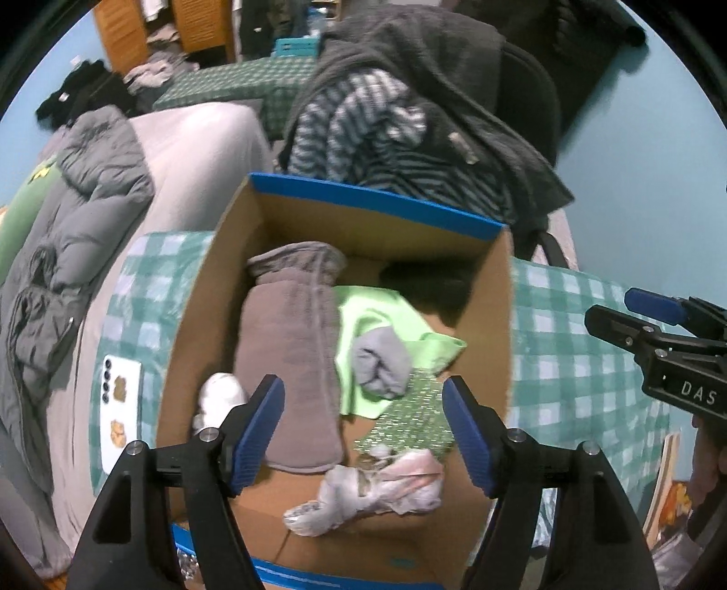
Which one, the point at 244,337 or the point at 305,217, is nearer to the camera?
the point at 244,337

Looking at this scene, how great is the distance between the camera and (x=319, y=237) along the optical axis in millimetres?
279

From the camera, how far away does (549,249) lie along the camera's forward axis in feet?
1.406

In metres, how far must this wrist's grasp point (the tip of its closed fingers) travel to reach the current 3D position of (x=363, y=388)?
0.116

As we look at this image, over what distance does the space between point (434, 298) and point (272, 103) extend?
136.5cm

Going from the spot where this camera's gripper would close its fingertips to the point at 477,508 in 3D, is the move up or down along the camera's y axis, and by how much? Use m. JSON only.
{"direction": "down", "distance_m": 0.106}

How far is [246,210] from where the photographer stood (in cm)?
22.0

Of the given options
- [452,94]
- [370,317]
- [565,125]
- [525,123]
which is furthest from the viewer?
[565,125]

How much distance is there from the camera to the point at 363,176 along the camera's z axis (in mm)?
443

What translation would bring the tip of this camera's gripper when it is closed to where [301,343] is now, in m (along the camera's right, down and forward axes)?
(-0.050, -0.003, 0.097)

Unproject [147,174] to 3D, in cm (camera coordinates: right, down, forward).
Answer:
(-65.0, -39.8, 58.8)

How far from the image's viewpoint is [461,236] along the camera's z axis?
0.228 metres

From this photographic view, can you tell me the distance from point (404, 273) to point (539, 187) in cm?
32.2

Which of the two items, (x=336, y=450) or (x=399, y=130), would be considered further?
(x=399, y=130)

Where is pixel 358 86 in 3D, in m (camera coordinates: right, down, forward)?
(-0.005, -0.287, 0.280)

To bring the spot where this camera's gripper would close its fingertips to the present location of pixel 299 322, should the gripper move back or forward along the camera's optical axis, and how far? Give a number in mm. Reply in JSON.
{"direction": "forward", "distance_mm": 99}

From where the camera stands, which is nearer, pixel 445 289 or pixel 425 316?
pixel 445 289

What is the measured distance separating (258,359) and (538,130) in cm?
53.3

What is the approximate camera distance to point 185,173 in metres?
0.647

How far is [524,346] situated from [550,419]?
101mm

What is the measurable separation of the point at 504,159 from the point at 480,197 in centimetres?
10.4

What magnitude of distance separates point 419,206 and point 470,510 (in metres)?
0.235

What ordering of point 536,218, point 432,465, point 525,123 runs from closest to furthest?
1. point 432,465
2. point 525,123
3. point 536,218

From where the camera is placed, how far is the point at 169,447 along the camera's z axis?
6.6 cm

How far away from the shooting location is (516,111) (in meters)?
0.334

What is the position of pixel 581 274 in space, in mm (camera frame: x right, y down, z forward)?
(342, -49, 334)

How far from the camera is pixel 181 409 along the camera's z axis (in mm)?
167
